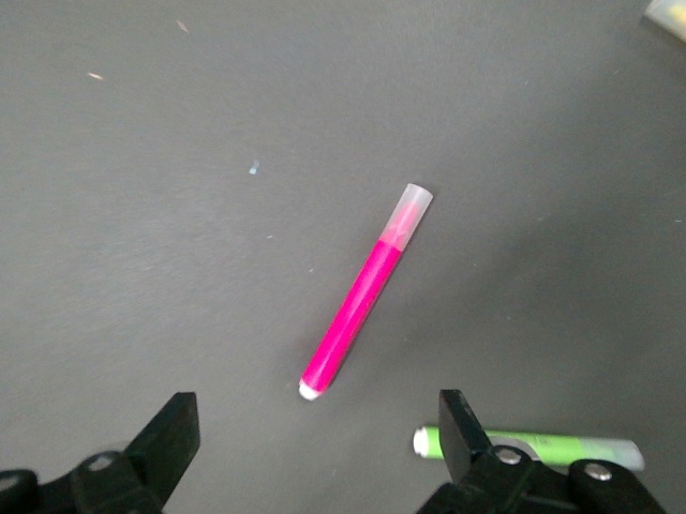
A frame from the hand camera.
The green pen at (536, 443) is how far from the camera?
24.6cm

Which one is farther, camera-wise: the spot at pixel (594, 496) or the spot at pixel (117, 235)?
the spot at pixel (117, 235)

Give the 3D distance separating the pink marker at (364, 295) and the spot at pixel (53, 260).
17.9cm

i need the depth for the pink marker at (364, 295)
23.2cm

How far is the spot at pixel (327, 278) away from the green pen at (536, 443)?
15.9cm

